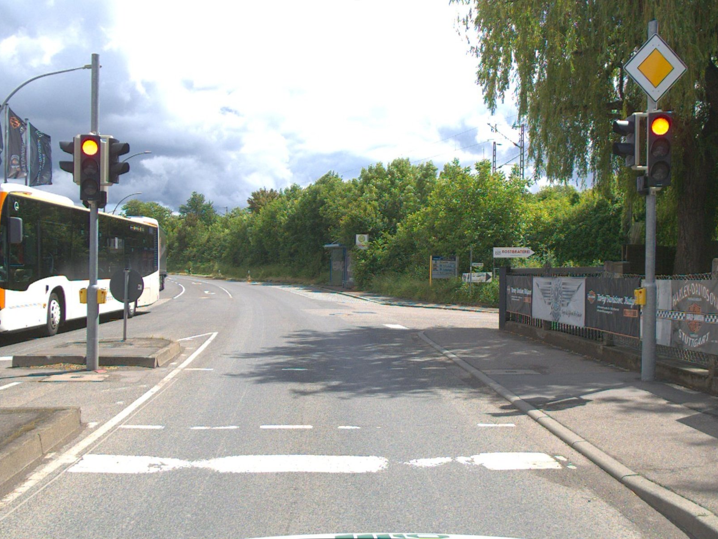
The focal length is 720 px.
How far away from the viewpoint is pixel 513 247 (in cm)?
3358

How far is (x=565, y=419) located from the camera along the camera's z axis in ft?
22.9

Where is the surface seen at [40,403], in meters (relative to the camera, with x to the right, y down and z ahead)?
(-3.49, 1.40, 7.91)

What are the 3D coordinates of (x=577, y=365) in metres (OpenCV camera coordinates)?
(3.20, 1.34, 10.67)

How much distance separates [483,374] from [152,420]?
185 inches

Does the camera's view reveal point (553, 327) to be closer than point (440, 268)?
Yes

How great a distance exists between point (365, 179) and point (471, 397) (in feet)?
142

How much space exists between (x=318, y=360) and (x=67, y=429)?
5754 mm

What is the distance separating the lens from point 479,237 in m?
36.9

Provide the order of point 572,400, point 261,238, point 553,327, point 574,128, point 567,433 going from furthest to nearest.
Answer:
point 261,238 → point 574,128 → point 553,327 → point 572,400 → point 567,433

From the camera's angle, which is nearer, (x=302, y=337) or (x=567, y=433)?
(x=567, y=433)

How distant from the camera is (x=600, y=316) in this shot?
37.6 ft

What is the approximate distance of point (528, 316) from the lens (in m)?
15.7

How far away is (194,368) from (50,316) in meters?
6.11

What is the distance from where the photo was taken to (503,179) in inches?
1468

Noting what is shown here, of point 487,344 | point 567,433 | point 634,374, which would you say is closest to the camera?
point 567,433

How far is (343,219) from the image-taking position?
157 ft

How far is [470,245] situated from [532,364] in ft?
90.0

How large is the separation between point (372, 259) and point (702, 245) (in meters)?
26.5

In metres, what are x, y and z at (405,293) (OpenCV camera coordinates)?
(2.43, 1.16, 37.86)

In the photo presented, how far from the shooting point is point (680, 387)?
8458 mm

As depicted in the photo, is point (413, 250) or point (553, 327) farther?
point (413, 250)

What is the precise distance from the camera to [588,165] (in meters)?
21.1
